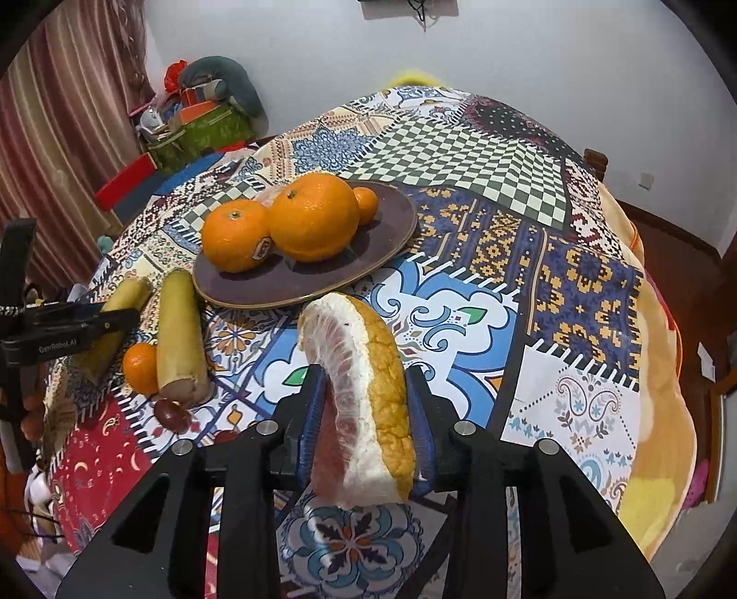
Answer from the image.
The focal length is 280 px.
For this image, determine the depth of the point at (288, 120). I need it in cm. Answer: Roughly 133.7 cm
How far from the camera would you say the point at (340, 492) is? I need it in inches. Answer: Roughly 3.6 in
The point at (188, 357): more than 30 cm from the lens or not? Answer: No
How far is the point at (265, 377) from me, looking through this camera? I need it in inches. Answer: Roughly 6.1 in
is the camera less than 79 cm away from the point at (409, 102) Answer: Yes
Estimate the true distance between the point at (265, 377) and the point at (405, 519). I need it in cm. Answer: Roughly 10.7 cm
